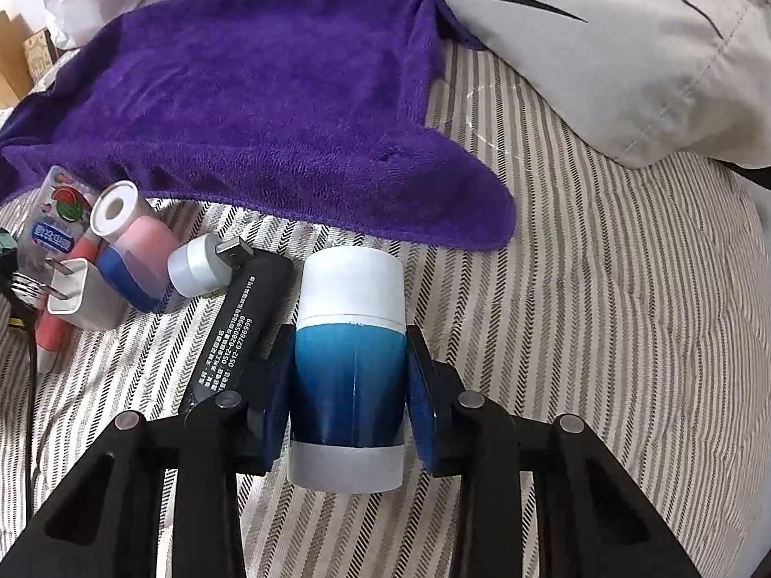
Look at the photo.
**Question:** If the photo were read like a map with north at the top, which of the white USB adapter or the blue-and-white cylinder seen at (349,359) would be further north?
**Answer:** the white USB adapter

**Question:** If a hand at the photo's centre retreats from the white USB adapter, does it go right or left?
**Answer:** right

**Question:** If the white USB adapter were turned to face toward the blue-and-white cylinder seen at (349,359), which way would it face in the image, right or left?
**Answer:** right

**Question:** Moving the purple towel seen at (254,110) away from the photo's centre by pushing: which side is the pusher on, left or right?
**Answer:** right

